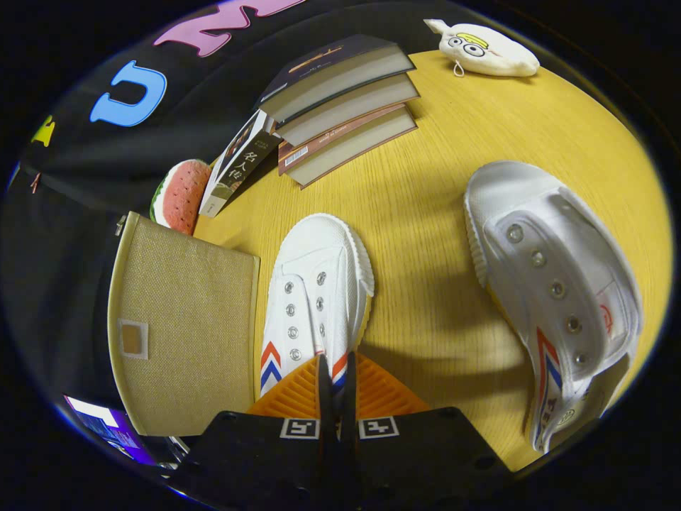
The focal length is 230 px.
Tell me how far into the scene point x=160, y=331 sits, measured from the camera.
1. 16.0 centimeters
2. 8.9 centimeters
1
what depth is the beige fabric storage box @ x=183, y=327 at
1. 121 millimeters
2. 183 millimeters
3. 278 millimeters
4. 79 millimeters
2
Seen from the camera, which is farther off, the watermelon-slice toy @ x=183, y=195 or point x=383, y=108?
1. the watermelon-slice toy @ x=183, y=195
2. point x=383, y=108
1
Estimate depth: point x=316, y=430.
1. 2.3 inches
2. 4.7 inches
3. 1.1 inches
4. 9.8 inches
1
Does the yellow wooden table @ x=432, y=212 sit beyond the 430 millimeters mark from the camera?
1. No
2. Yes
1
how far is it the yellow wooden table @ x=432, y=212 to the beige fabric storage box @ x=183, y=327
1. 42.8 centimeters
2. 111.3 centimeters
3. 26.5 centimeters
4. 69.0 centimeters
3
